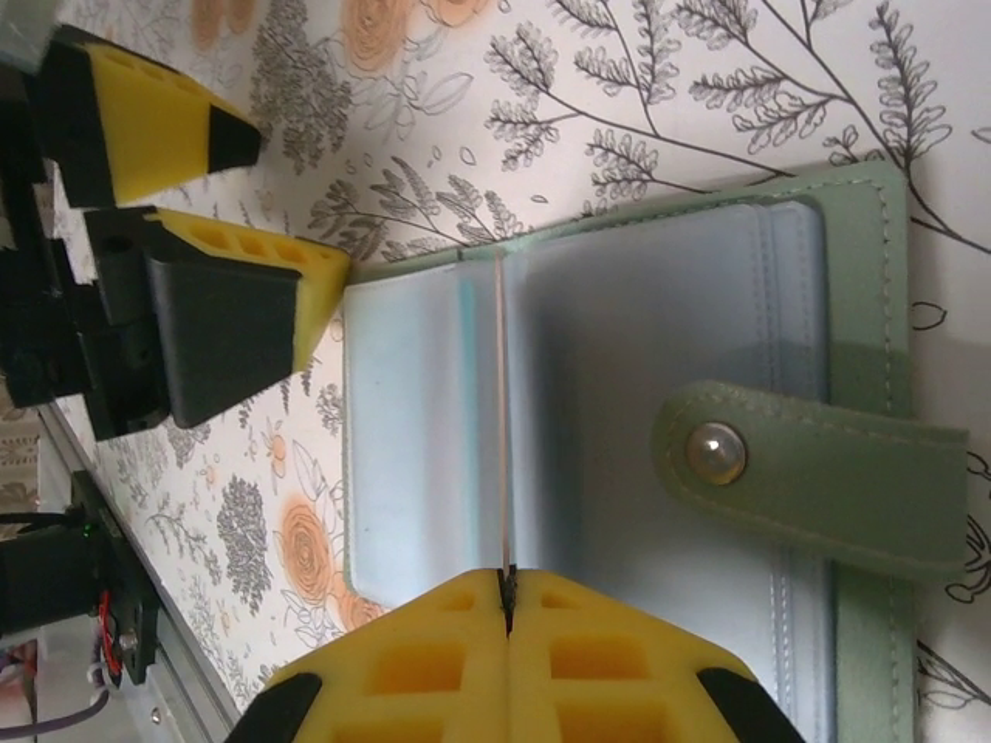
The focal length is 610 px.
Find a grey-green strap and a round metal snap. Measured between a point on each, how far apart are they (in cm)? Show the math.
Grey-green strap: pixel (844, 472), depth: about 9.2 cm
Round metal snap: pixel (716, 452), depth: about 10.6 cm
Offset across the image: about 1.5 cm
Depth offset = 10.6 - 9.2 = 1.4 cm
Straight-line distance = sqrt(offset across the image^2 + depth offset^2) = sqrt(1.5^2 + 1.4^2) = 2.1 cm
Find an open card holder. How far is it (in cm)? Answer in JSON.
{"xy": [651, 310], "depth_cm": 11.8}
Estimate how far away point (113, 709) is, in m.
0.450
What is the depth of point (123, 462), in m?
0.418
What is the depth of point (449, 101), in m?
0.165
